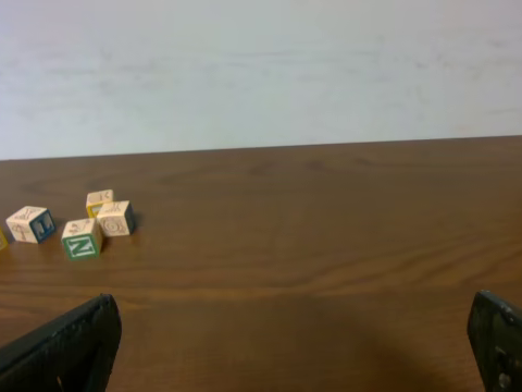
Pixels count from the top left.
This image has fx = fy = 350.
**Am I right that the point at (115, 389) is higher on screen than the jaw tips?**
no

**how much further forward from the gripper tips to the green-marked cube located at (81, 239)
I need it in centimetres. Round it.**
24 centimetres

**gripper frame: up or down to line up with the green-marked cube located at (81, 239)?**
down

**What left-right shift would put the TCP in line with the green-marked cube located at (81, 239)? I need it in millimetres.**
214 millimetres left

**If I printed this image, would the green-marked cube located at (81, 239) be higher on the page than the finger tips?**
yes

